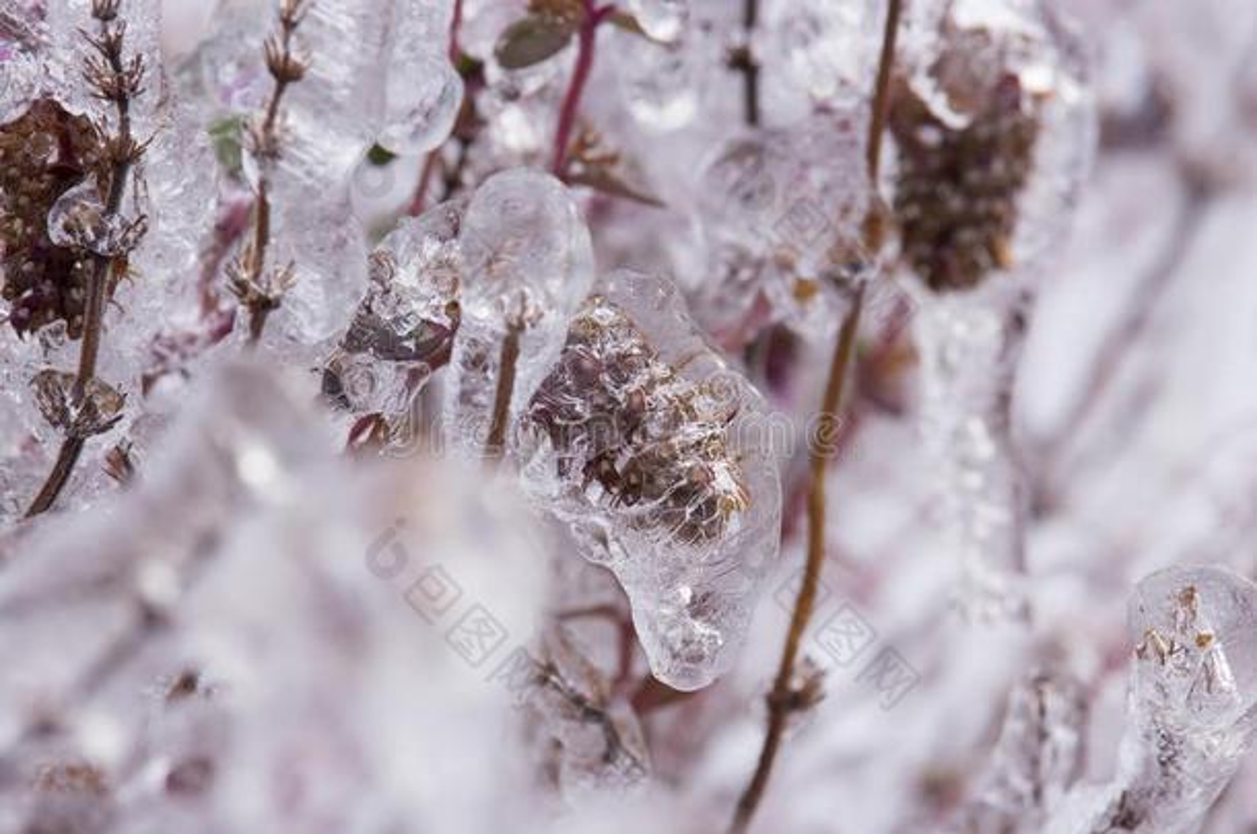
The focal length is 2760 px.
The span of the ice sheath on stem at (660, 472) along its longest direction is 2.8 cm.
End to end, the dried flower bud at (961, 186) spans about 2.0 cm.
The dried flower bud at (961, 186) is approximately 1.1 cm in width.
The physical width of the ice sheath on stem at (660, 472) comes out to 1.6 cm.
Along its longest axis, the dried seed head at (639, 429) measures 1.7 cm.
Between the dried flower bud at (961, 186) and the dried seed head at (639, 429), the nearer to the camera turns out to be the dried seed head.
